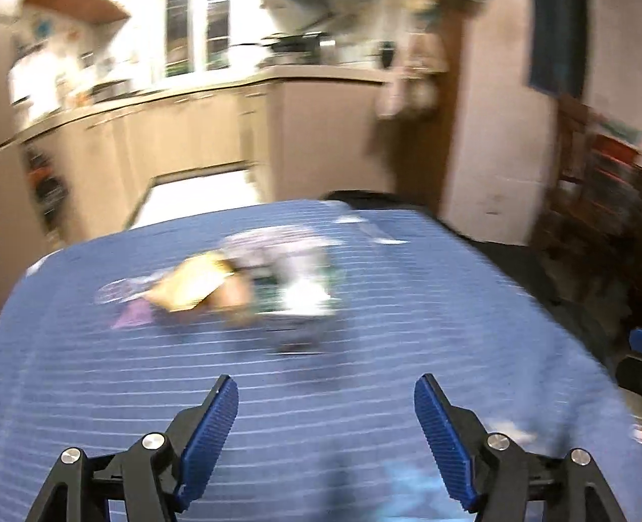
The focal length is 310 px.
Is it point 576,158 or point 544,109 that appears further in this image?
point 576,158

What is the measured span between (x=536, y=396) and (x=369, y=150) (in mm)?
1127

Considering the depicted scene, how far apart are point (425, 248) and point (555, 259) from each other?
1504 mm

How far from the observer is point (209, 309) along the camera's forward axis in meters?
0.293

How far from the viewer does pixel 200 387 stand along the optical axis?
0.216 m

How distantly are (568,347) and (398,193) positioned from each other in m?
1.070

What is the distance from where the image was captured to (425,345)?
262 millimetres

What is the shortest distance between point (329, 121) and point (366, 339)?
3.362 feet

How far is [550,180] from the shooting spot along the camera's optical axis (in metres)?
1.160

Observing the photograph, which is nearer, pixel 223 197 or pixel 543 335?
pixel 543 335

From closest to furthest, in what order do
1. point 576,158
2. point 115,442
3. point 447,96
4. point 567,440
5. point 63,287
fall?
1. point 115,442
2. point 567,440
3. point 63,287
4. point 447,96
5. point 576,158

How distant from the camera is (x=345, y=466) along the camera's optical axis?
169mm

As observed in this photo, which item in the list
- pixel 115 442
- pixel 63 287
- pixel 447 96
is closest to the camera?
pixel 115 442

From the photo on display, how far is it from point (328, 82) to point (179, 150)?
177.1 centimetres

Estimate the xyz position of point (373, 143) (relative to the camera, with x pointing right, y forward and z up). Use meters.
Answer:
(0.210, 1.194, 0.486)

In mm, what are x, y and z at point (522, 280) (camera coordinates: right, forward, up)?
(701, 915, -48)

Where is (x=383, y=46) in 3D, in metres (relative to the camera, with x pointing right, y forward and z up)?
(0.272, 1.150, 0.993)

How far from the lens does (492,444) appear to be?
6.2cm

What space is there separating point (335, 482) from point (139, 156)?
232.2 cm

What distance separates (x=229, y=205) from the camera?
6.220 feet

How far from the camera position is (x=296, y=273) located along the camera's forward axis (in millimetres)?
292

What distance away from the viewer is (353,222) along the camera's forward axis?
1.533ft

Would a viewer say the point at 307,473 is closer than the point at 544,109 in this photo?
Yes
